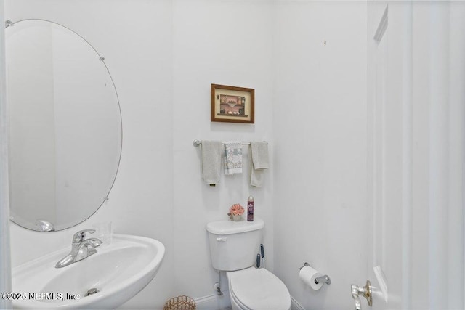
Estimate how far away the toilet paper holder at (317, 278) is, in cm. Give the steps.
Opposite edges: (301, 266), (329, 284)
Real span ≈ 20.2 cm
Apparent span = √((329 − 301)² + (284 − 266)²) = 33 px
Focal length ≈ 210 px
Distance from the camera = focal length × real span / apparent span = 210 × 20.2 / 33 = 128.5 cm
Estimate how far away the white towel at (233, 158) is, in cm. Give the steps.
Opposite edges: (231, 141), (232, 174)
Real span ≈ 25.8 cm
Apparent span = √((232 − 231)² + (174 − 141)²) = 33 px
Distance from the camera = focal length × real span / apparent span = 210 × 25.8 / 33 = 164.2 cm
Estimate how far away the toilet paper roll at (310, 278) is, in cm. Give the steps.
Opposite edges: (300, 269), (322, 285)
Real span ≈ 17.0 cm
Apparent span = √((322 − 300)² + (285 − 269)²) = 27 px
Distance from the camera = focal length × real span / apparent span = 210 × 17.0 / 27 = 132.2 cm
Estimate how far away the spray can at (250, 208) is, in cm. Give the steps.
Opposite edges: (250, 196), (250, 221)
Real span ≈ 20.1 cm
Apparent span = 221 − 196 = 25 px
Distance from the camera = focal length × real span / apparent span = 210 × 20.1 / 25 = 168.8 cm
